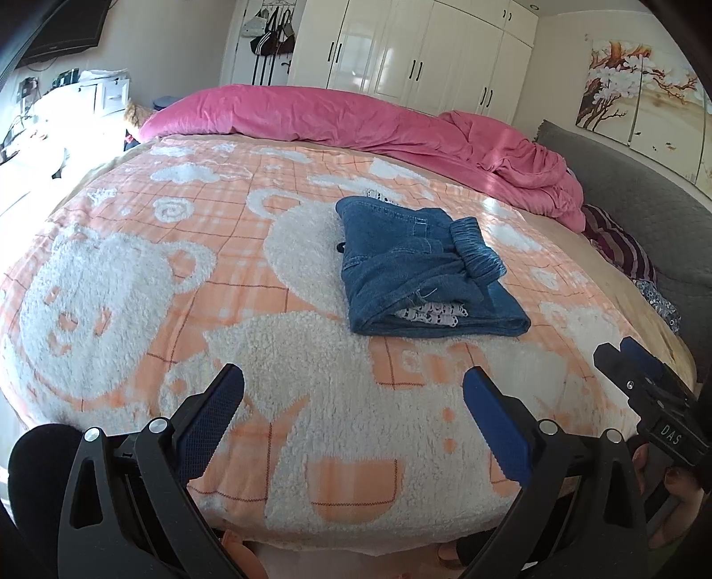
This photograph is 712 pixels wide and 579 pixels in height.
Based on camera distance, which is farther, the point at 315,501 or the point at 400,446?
the point at 400,446

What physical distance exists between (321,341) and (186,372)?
9.7 centimetres

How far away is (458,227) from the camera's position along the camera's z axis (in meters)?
0.27

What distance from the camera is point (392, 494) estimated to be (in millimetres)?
130

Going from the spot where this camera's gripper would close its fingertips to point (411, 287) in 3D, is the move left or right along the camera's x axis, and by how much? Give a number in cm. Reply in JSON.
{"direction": "right", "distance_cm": 3.9}

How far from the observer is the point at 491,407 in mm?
81

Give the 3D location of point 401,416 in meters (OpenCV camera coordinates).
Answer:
(0.030, 0.078, 0.160)

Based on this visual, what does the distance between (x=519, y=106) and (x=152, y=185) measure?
3.27 metres

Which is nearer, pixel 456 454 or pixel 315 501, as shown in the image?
pixel 315 501

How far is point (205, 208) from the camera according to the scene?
0.993 ft

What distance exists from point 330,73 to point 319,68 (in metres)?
0.12

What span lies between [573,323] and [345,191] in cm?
41.1

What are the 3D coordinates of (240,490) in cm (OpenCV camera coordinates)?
(-6.4, 11.1, 11.5)

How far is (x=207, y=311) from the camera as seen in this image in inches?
7.29

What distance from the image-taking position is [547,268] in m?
0.41

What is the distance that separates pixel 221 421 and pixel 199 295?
140 millimetres

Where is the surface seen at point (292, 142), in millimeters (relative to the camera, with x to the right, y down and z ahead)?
(-185, -457, 727)

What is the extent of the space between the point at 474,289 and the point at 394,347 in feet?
0.26

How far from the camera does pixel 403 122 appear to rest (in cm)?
77.5

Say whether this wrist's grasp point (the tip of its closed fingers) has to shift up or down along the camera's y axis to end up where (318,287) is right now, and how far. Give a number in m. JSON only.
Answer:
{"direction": "up", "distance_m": 0.040}

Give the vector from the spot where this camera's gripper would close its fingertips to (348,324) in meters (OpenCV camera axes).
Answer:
(-0.004, -0.011, 0.078)

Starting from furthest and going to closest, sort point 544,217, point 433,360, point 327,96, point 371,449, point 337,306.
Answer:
point 544,217, point 327,96, point 337,306, point 433,360, point 371,449

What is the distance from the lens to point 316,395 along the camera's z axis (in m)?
0.16

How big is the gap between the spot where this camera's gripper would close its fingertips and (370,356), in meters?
0.06

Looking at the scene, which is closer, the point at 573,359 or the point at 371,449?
the point at 371,449

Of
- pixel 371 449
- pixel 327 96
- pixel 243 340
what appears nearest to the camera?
pixel 371 449

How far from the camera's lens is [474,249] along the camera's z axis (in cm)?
23.1
